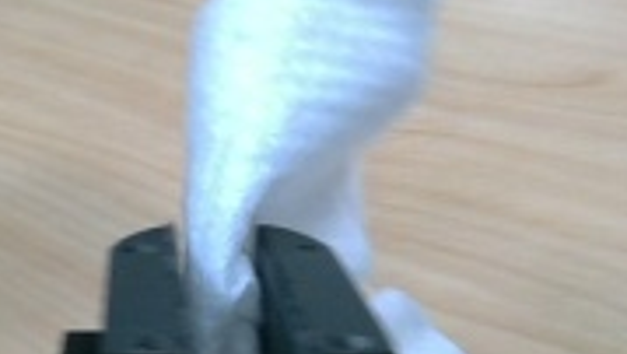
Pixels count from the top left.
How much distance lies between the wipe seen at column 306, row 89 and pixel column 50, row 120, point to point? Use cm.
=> About 22.4 cm
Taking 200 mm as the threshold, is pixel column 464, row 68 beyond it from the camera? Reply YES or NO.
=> YES
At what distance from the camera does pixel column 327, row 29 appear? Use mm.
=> About 116 mm
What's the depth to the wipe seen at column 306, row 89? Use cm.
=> About 11.2 cm
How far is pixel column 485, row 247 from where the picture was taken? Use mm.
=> About 224 mm
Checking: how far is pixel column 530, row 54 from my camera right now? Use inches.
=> About 11.1 in
